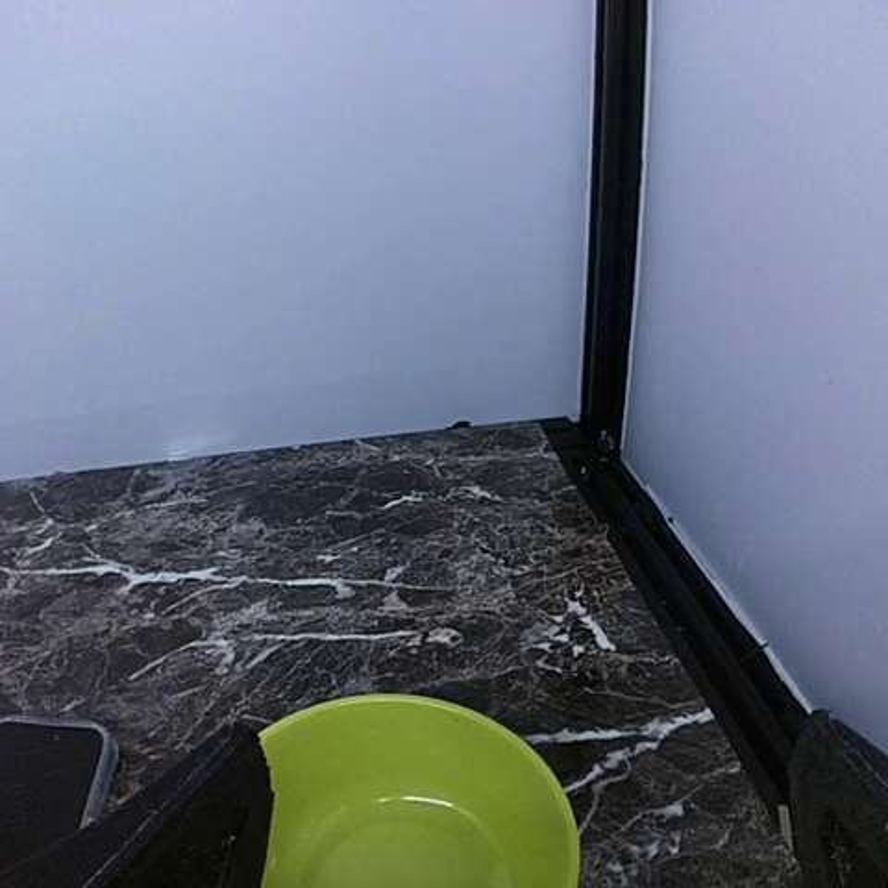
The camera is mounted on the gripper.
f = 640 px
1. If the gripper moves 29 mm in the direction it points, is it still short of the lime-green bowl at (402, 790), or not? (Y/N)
Y.
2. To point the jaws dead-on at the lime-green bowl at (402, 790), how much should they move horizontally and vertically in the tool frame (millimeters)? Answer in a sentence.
Shift 46 mm to the left and 107 mm down.
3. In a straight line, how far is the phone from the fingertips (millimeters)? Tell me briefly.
My estimate: 241 mm.
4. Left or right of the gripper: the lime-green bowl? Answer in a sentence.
It's left for the lime-green bowl.
